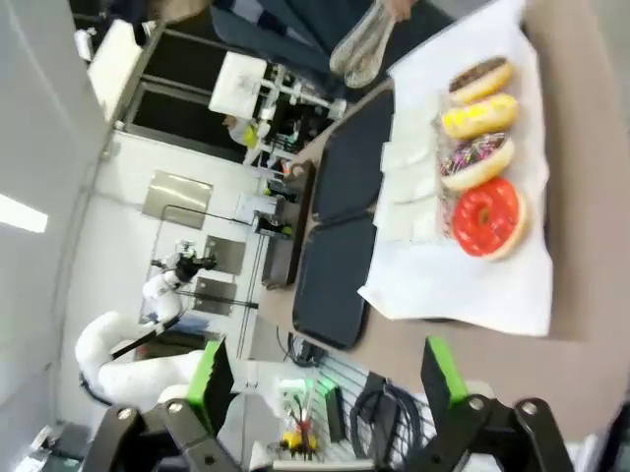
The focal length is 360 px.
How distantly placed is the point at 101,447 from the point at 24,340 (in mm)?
3454

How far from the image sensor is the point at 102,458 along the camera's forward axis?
0.066m

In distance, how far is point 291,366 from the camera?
1095 mm

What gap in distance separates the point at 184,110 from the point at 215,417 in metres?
4.046

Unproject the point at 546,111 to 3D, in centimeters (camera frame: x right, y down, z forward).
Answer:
(26.7, -15.2, 33.2)

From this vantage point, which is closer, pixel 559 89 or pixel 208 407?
pixel 208 407

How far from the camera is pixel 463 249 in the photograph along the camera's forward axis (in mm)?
375

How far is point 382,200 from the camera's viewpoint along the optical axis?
555 mm

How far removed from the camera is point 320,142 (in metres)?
1.034

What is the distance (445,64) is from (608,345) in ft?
1.487

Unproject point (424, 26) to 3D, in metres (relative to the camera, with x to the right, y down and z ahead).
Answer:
(0.263, -0.523, 0.720)

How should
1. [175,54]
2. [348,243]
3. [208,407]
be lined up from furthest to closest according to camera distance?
[175,54]
[348,243]
[208,407]

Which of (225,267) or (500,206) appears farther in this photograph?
(225,267)

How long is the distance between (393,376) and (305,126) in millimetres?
2213

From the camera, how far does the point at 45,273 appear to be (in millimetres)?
2607

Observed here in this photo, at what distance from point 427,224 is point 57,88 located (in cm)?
296.8

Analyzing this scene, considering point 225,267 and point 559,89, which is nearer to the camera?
point 559,89

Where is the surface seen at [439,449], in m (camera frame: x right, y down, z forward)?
(0.030, 0.050, 0.072)

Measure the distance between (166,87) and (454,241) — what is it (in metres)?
4.014

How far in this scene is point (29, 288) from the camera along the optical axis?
2.335 m

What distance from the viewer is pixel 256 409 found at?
289.3 centimetres

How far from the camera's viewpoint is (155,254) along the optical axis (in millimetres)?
3394

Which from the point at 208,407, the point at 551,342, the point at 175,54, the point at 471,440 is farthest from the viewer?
the point at 175,54
